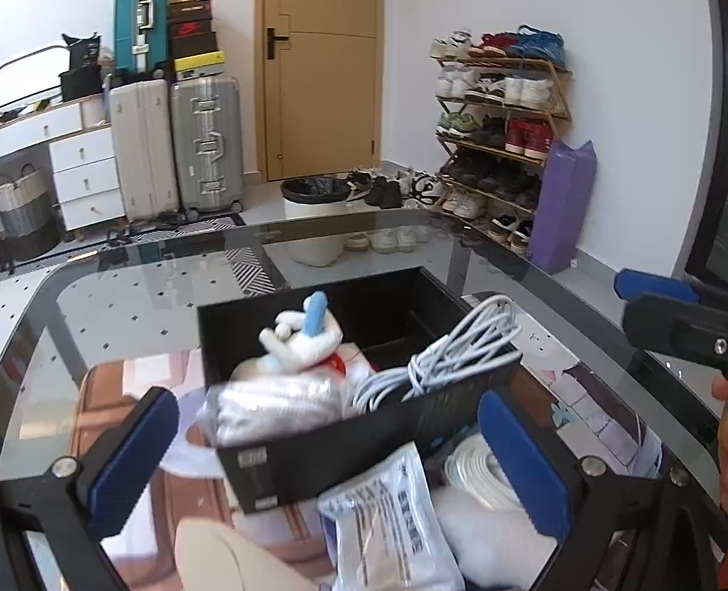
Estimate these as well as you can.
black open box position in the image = [361, 455]
